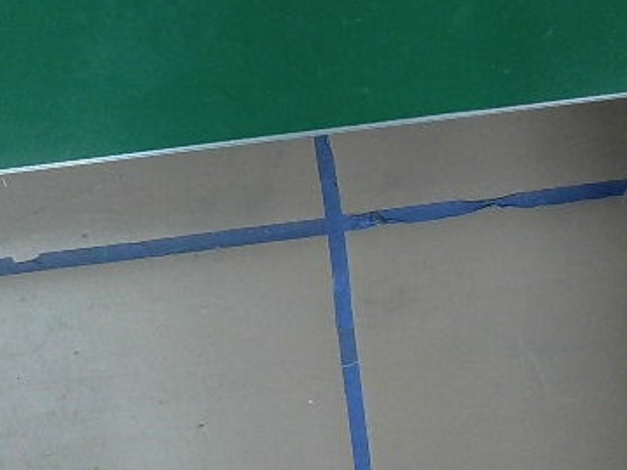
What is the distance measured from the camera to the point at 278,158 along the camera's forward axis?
0.478 m

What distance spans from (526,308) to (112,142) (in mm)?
263

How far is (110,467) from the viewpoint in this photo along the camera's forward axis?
0.483m

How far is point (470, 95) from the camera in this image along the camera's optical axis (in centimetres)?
40.8

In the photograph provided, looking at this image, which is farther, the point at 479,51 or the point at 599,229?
the point at 599,229

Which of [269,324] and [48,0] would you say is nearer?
[48,0]

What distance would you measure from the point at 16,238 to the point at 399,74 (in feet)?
0.791

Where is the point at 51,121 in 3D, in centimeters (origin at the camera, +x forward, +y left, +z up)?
(39.5, 12.9, 5.6)

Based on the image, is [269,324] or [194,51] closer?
[194,51]

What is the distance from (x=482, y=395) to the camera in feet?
1.621

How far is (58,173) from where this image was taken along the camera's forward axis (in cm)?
47.1

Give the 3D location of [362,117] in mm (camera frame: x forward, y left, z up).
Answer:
(405, -24, 58)

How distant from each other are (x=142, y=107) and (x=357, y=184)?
142 mm

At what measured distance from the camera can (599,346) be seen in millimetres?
497

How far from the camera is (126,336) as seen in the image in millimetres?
478

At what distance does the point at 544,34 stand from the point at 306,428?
261mm

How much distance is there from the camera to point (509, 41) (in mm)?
408

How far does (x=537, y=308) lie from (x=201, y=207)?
8.31 inches

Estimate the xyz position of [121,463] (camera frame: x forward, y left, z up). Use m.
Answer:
(0.483, 0.117, -0.139)

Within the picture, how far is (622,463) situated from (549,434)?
0.050 meters

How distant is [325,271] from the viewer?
48.3 cm
